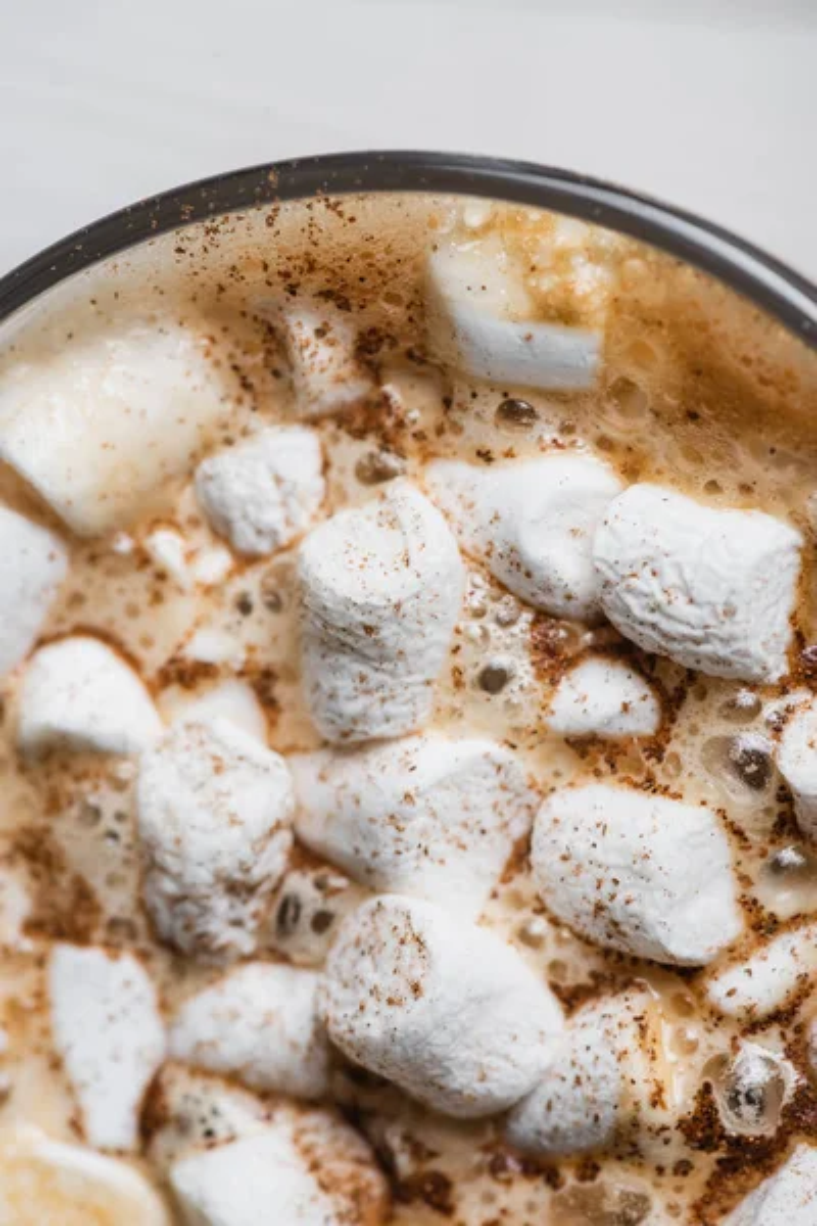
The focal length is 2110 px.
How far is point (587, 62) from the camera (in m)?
0.166
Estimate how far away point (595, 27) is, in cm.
16.6
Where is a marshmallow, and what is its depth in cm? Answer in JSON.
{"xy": [378, 614], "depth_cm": 14.2}
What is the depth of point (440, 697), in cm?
14.8
